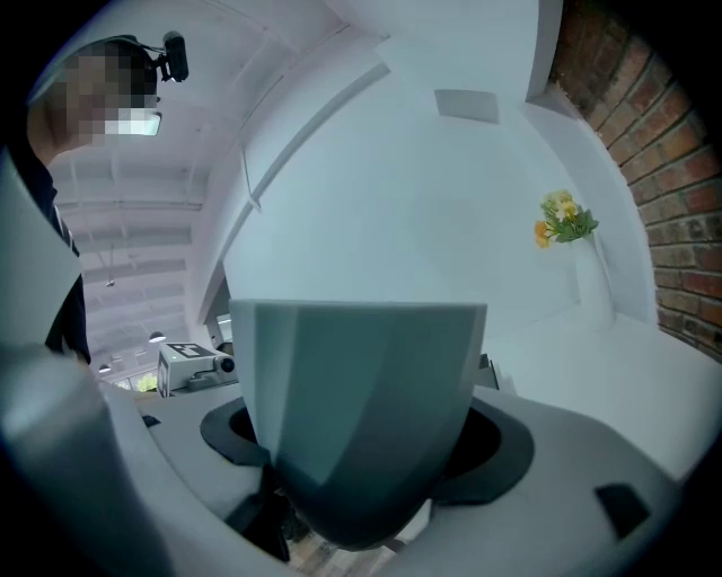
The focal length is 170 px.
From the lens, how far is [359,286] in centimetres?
76.6

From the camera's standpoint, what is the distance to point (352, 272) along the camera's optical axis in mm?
772

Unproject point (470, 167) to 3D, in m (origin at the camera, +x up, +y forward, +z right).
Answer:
(0.438, 0.469, 0.393)

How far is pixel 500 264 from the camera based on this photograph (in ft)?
1.570

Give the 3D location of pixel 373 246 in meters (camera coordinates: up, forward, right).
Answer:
(0.183, 0.702, 0.054)

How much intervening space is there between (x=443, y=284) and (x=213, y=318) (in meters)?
5.042

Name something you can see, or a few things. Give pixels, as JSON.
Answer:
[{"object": "pale faceted cup", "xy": [359, 417]}]

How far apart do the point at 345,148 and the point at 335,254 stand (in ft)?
1.776

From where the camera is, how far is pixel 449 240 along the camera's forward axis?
55.5 cm

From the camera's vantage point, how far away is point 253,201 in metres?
1.080

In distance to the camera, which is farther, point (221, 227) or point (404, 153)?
point (221, 227)

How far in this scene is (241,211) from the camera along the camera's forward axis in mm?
1164

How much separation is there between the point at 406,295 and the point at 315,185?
2.432 feet

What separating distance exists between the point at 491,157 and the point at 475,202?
188mm

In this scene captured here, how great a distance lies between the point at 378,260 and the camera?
2.302 ft

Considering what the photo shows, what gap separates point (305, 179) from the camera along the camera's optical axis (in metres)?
0.849

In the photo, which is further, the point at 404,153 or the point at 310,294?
the point at 310,294

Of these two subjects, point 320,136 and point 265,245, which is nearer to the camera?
point 320,136
